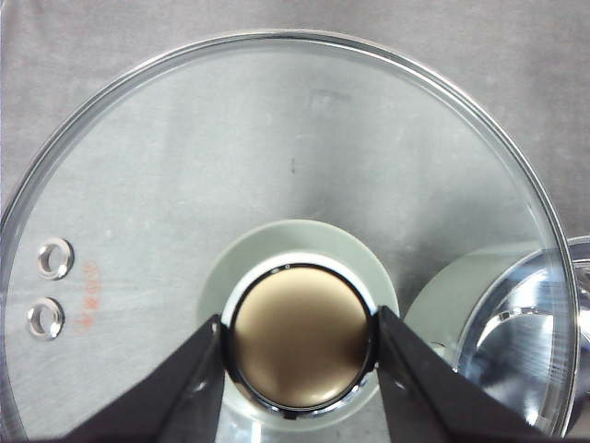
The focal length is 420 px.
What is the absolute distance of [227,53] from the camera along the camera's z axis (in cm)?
17.6

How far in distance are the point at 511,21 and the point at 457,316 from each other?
366 mm

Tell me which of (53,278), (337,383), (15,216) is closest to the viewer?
(337,383)

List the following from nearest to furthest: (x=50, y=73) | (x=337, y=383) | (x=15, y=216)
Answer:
1. (x=337, y=383)
2. (x=15, y=216)
3. (x=50, y=73)

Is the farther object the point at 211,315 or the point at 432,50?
the point at 432,50

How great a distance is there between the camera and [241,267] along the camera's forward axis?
13.1 cm

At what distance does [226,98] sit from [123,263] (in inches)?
7.82

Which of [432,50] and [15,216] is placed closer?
[15,216]

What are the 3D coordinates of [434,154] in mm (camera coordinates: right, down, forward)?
(135, -70, 445)

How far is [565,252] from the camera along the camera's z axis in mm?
179

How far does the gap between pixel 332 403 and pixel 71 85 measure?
1.484 ft

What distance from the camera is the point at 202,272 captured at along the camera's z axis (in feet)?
1.38

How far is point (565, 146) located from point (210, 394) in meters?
0.48

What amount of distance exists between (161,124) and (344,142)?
0.627ft

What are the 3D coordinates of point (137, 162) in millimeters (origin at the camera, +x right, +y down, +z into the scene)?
(-172, -59, 428)

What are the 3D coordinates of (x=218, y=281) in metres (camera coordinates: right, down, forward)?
(-0.028, 0.020, 0.134)

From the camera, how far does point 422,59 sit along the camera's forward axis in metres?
0.47

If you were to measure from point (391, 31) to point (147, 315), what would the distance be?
40.0 centimetres

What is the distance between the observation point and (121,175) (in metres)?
0.42

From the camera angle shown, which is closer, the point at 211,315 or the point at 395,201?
the point at 211,315

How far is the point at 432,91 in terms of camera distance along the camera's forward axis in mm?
180

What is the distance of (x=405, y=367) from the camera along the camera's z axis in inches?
3.75

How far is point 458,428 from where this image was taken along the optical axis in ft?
0.24
